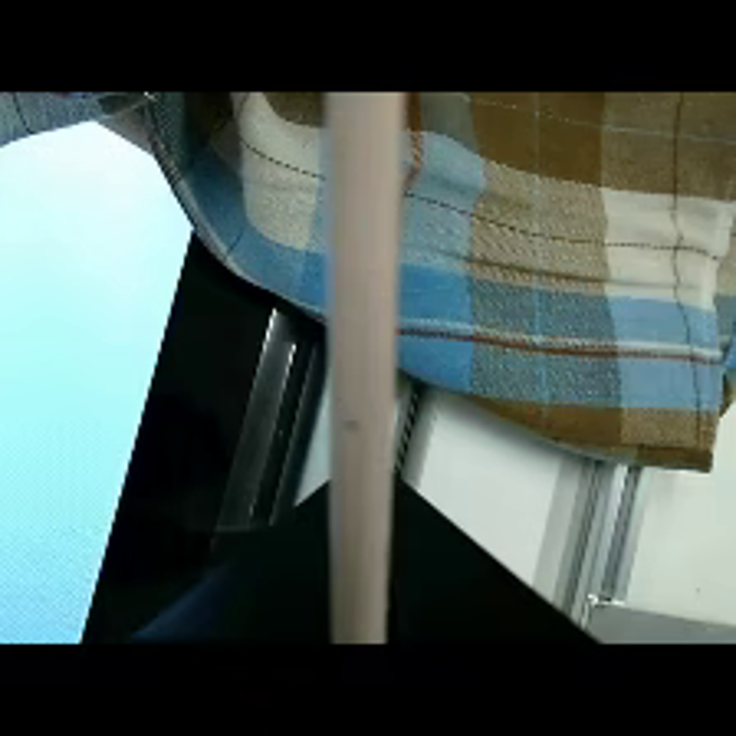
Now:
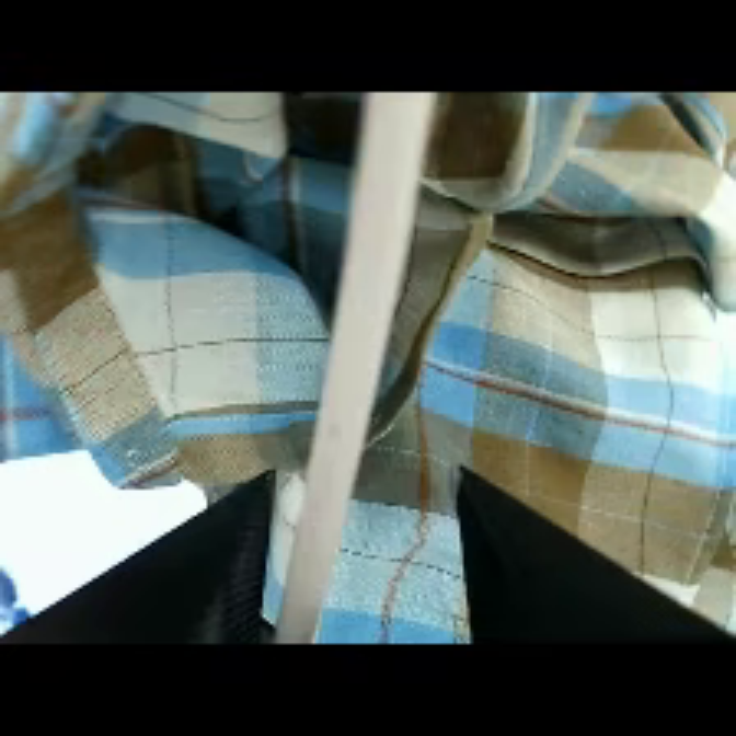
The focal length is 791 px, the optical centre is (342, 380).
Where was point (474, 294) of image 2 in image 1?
out of view
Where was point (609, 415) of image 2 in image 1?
out of view
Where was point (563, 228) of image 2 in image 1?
out of view
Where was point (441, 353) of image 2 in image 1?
out of view
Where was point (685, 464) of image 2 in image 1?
out of view
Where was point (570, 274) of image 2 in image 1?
out of view
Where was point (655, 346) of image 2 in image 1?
out of view
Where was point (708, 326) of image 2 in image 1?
out of view
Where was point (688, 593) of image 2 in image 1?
[727, 216]
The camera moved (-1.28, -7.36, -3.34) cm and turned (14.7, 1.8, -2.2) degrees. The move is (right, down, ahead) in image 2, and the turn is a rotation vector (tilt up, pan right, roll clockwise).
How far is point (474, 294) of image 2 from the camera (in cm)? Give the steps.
Match in image 1: out of view, so can't triangulate
Depth ~ 35.1 cm
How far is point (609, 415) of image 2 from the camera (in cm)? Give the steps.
Match in image 1: out of view, so can't triangulate
Depth ~ 36.1 cm
